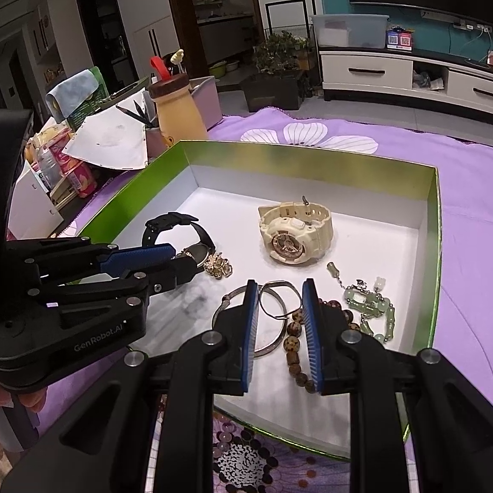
> Sweeping your eyes across the image from left to right, which do you reach first, the cream watch at pixel x=296, y=231 or the black watch at pixel x=204, y=248?
the black watch
> If the camera photo were rotated 360 degrees, which side of the cream watch at pixel x=296, y=231 would the black watch at pixel x=204, y=248 appear on: left or right?
left
